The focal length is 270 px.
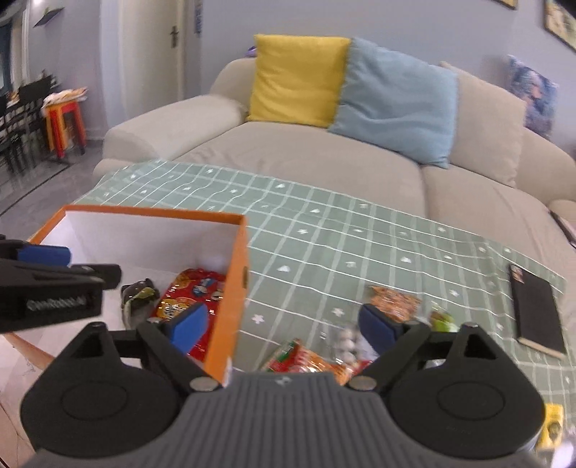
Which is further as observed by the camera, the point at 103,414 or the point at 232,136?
the point at 232,136

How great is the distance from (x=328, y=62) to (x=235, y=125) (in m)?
0.445

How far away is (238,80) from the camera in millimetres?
1067

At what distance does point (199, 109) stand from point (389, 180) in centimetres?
73.5

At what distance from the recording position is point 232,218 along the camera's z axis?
0.300m

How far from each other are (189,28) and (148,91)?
2.631 feet

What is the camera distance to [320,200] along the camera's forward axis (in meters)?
0.563

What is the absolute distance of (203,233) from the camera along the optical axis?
0.315m

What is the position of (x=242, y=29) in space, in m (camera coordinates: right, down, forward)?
(-0.221, -1.115, 1.072)

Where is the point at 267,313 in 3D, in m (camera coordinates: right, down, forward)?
(-0.022, 0.091, 0.339)

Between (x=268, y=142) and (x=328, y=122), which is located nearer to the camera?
(x=268, y=142)

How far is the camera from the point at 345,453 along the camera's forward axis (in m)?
0.035

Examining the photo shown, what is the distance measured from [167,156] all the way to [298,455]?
0.824m

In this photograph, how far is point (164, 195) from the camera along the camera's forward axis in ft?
1.771

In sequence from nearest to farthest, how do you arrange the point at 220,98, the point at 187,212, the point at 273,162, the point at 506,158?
the point at 187,212 → the point at 273,162 → the point at 506,158 → the point at 220,98

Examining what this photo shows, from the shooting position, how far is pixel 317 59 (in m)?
0.838

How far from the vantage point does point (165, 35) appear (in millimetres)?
1849

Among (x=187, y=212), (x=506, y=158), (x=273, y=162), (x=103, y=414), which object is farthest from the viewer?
(x=506, y=158)

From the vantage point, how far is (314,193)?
58.2 cm

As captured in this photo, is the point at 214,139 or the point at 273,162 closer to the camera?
the point at 273,162

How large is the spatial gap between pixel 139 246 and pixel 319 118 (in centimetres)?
82.9

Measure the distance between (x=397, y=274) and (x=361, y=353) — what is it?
0.173 metres

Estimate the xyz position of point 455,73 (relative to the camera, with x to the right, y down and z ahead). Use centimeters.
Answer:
(65.3, -64.7, 72.1)
